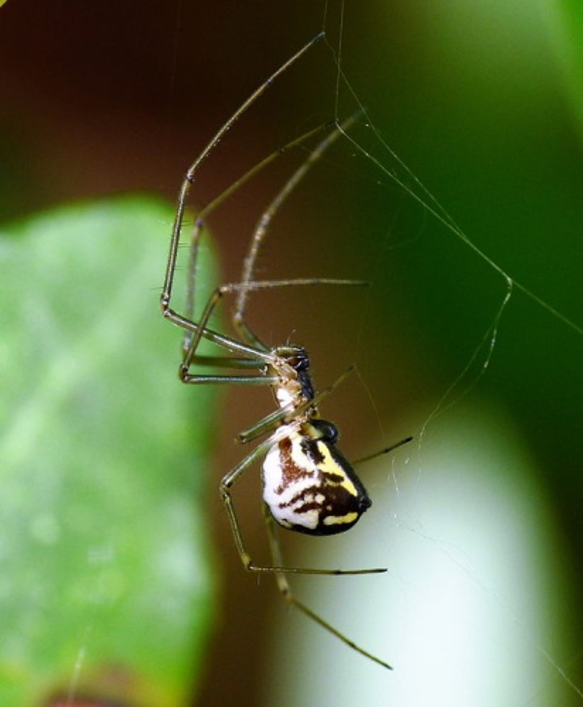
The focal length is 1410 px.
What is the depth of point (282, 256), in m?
0.05
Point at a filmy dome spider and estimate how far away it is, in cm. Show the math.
Location: (296, 420)
Edge pixels: (232, 115), (343, 641)
Apparent span = √((343 − 232)² + (641 − 115)²) = 538 px
True span ≈ 1.7 cm
Depth = focal length × true span / apparent span = 1410 × 1.7 / 538 = 4.5 cm
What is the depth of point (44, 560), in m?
0.04
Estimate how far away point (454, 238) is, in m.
0.05
